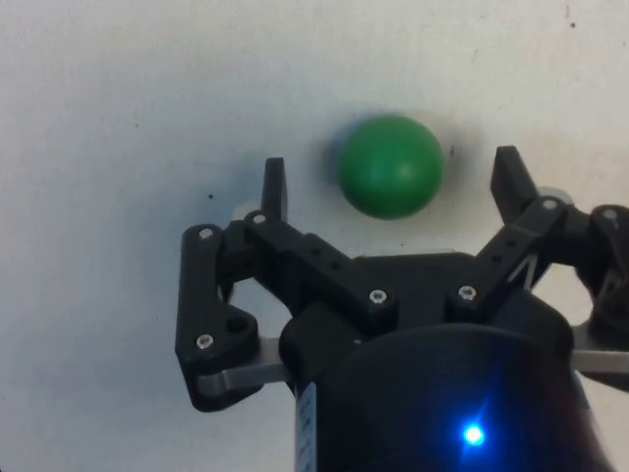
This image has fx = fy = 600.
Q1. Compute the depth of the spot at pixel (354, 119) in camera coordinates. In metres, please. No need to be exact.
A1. It's roughly 0.26 m from the lens.

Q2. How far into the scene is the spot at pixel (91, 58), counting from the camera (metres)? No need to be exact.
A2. Maybe 0.24 m.

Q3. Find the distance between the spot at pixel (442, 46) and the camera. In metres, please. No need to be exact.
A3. Estimated at 0.24 m.

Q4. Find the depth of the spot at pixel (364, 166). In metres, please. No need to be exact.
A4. I'd estimate 0.23 m.

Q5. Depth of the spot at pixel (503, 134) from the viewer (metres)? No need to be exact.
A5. Estimated at 0.26 m.

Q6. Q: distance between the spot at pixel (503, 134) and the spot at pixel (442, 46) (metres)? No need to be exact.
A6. Close to 0.05 m.

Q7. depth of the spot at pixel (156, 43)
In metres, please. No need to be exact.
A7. Maybe 0.24 m.

